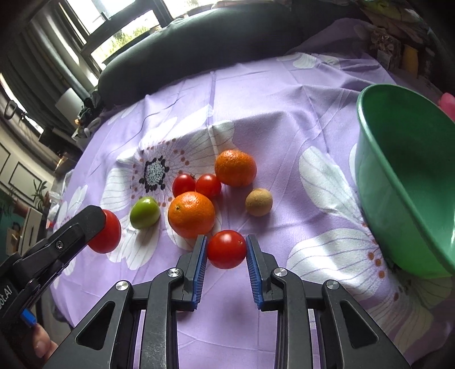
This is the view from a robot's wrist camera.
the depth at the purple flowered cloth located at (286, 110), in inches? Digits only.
7.2

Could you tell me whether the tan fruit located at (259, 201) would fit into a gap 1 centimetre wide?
no

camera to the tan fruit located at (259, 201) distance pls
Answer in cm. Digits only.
14.9

